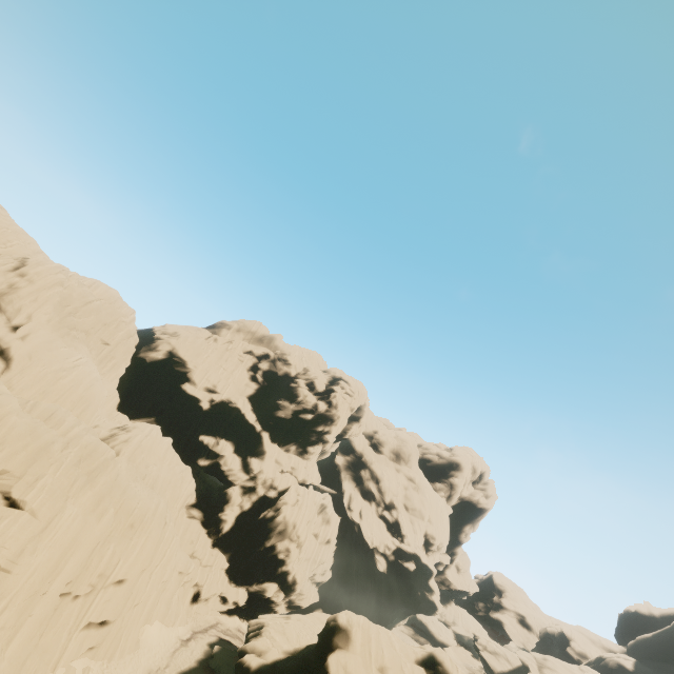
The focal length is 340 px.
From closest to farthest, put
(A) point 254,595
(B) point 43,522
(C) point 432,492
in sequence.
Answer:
(B) point 43,522 → (A) point 254,595 → (C) point 432,492

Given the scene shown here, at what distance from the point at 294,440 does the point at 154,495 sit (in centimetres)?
2548

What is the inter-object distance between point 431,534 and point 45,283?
73.6 meters

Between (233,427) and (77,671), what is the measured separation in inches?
1236

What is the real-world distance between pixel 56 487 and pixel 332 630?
21.0 m

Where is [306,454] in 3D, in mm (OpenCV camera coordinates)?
(-4893, 19142, 54938)

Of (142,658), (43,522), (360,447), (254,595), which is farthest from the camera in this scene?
(360,447)

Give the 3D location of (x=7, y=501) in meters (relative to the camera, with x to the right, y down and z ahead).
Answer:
(-18.78, 9.41, 19.23)

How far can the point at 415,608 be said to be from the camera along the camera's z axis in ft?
179

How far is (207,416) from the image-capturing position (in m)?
51.9

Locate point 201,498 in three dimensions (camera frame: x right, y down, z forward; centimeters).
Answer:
(-1817, 2171, 4525)

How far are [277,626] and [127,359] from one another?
3872 cm

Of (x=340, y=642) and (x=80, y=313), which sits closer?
(x=340, y=642)

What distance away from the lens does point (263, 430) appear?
5288 centimetres

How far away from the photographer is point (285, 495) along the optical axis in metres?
47.1

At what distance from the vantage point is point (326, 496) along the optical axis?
63625mm

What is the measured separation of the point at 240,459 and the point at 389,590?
110 ft

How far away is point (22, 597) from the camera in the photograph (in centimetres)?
1756

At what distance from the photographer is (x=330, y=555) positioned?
178ft

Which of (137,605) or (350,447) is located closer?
(137,605)

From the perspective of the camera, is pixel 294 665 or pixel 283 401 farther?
pixel 283 401

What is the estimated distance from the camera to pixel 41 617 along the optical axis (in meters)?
20.7

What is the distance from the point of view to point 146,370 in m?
51.7
